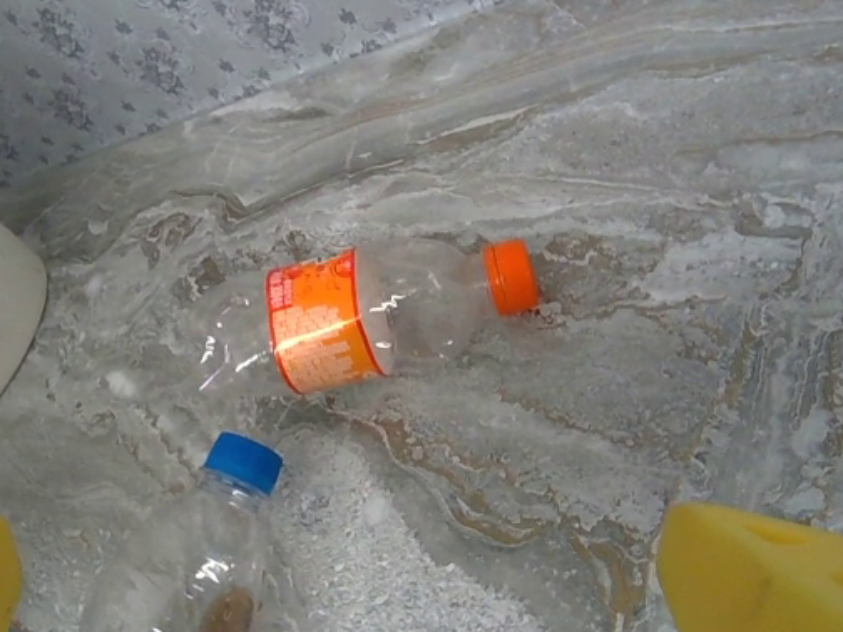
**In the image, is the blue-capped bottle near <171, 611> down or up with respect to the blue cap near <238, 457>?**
down

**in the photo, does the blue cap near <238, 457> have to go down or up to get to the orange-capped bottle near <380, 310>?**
up

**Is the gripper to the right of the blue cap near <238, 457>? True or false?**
true

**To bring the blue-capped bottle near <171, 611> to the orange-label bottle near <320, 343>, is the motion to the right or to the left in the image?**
right

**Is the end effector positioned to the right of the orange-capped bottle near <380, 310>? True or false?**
false

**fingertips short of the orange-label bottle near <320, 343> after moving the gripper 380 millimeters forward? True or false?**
false

